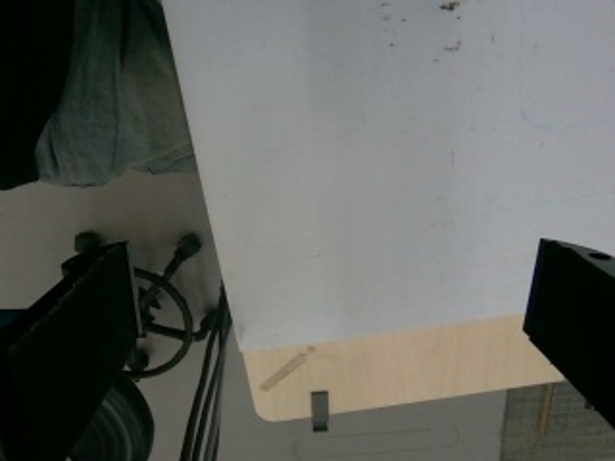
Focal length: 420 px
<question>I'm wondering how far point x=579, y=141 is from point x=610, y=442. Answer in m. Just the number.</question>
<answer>1.540</answer>
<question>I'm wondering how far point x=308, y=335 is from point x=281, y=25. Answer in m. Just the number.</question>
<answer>0.307</answer>
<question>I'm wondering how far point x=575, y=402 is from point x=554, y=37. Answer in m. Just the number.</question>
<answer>1.423</answer>
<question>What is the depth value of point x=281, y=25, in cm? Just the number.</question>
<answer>35.2</answer>
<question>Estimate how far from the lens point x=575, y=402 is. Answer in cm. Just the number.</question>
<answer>140.1</answer>
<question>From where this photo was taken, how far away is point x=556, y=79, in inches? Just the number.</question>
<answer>15.1</answer>
